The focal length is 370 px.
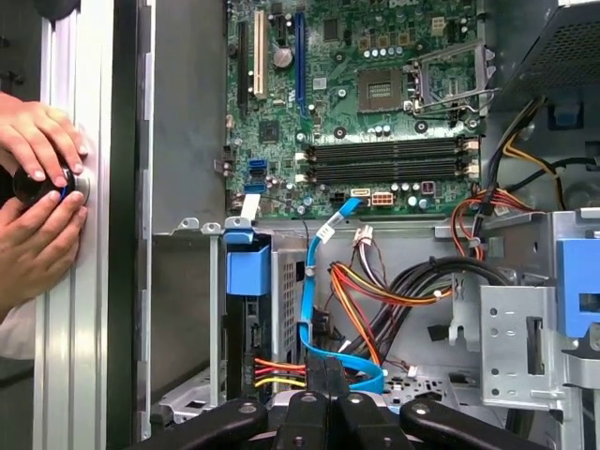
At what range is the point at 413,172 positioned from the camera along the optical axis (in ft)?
1.09

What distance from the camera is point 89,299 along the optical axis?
1.456ft

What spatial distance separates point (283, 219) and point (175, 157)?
0.12 metres

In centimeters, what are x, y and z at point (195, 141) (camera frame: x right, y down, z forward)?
(-9.5, -8.1, 33.6)

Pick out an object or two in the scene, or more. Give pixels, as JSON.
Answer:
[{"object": "light blue flat cable", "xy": [309, 308]}]

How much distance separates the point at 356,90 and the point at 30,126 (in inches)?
13.99

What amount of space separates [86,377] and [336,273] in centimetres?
34.4

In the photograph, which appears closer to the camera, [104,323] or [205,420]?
[205,420]

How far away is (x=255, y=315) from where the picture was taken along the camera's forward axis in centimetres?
23.1

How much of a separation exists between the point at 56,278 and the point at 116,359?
0.28m

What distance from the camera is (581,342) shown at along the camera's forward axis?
17.6 cm

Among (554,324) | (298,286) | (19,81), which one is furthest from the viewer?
(19,81)

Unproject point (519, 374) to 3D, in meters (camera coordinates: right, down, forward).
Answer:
(0.109, 0.072, 0.182)

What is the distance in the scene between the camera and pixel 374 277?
322 millimetres

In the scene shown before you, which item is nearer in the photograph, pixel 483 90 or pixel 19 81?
pixel 483 90

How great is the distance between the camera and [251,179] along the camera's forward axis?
0.38 m

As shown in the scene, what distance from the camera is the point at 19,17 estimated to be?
5.069 feet

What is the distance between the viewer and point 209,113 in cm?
36.1
